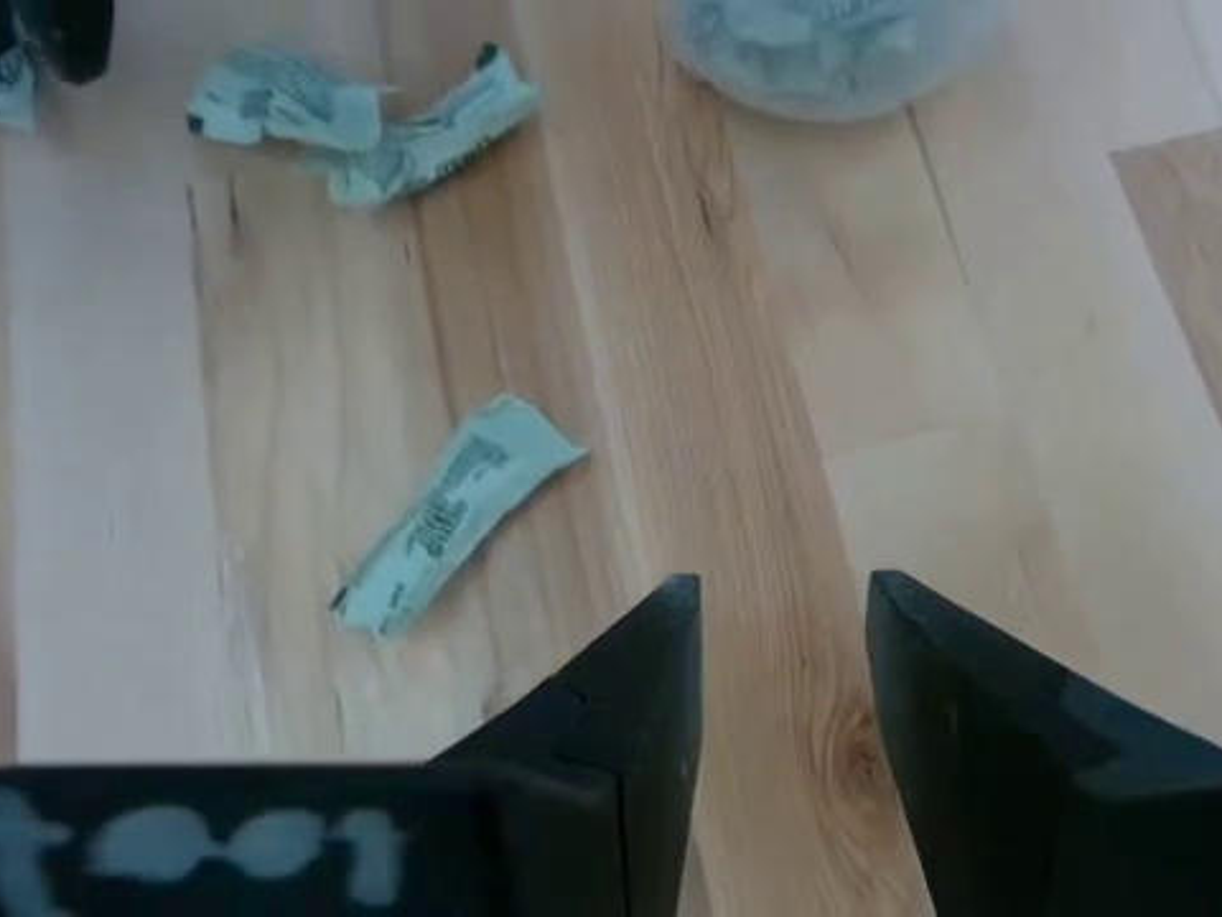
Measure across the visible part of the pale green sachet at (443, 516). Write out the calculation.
Real size ≈ 5.8 cm
Edge pixels: (340, 618), (544, 418)
Size in the image = √((544 - 340)² + (618 - 418)²) = 286 px
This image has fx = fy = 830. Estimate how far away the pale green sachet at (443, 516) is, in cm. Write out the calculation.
Depth = focal length × real size / size in the image = 830 × 5.8 / 286 = 16.8 cm
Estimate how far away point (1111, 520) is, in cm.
17.4
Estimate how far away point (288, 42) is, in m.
0.21
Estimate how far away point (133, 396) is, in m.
0.19
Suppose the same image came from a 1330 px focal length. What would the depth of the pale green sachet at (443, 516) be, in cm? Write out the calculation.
Depth = focal length × real size / size in the image = 1330 × 5.8 / 286 = 27.0 cm
